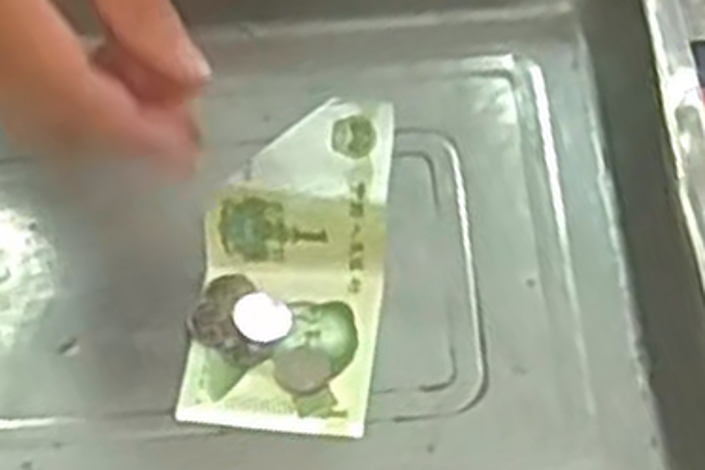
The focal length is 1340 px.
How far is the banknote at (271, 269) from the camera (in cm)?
44.5
